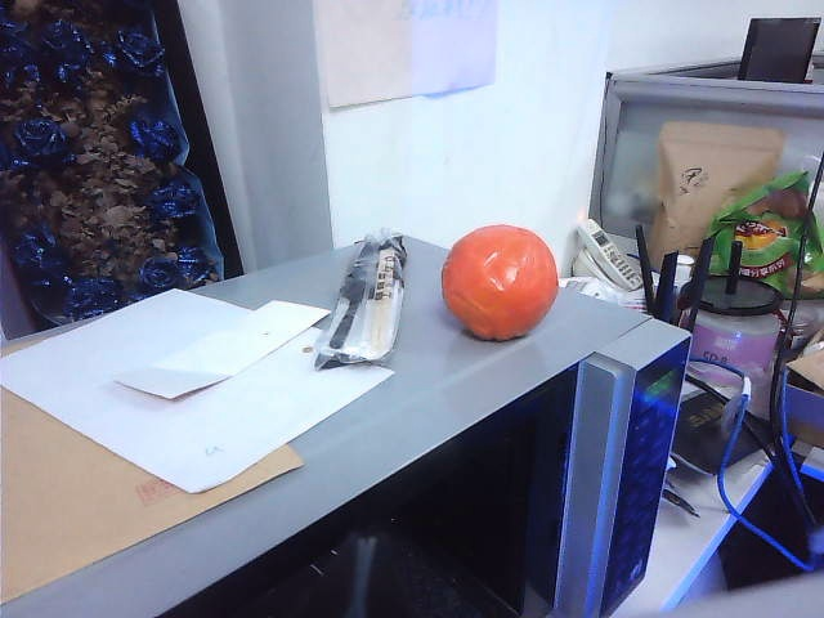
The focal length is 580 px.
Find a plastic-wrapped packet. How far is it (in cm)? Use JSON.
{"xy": [363, 296], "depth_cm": 42.9}
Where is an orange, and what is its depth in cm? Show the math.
Location: (501, 281)
Endpoints: (442, 282), (558, 282)
Size in pixels = 558 − 442 = 116 px
Actual size ≈ 7.3 cm
Depth = focal length × actual size ÷ size in pixels = 580 × 7.3 ÷ 116 = 36.5 cm
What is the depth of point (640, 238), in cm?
91.2
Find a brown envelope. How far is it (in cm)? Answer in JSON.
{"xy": [79, 502], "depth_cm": 25.5}
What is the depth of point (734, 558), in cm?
76.7
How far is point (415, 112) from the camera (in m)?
0.720
